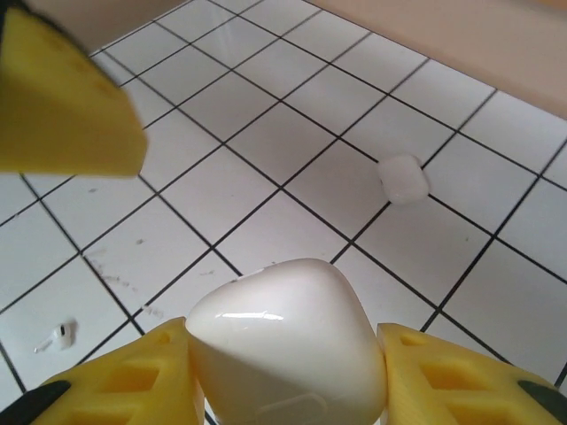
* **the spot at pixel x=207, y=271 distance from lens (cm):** 34.6
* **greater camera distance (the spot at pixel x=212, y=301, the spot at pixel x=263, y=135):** spot at pixel x=263, y=135
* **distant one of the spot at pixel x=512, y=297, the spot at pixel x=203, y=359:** spot at pixel x=512, y=297
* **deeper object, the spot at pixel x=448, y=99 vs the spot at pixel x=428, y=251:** spot at pixel x=448, y=99
